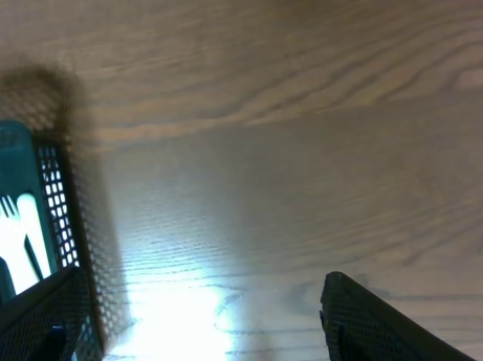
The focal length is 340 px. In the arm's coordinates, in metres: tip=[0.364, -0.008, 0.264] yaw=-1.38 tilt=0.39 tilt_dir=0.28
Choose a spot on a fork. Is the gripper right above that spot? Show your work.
Fork: at (3, 228)
Spot straight below the gripper: (212, 194)
Gap right in the image ≈ -0.229 m
Gap up in the image ≈ -0.038 m
Image right, in the arm's axes = (cos(yaw), sin(yaw)) = (cos(-1.38), sin(-1.38)) = (0.190, -0.982)
Image up, in the arm's axes = (-sin(yaw), cos(yaw)) = (0.982, 0.190)
Move = gap right · image right + gap up · image up = -0.229 · (0.190, -0.982) + (-0.038) · (0.982, 0.190) = (-0.081, 0.218) m
Target = tip + move = (0.364, -0.008) + (-0.081, 0.218) = (0.283, 0.210) m
Length of the move = √((-0.081)² + 0.218²) = 0.233 m
Lined up (within 0.02 m)? 0.233 ≥ 0.02, so no
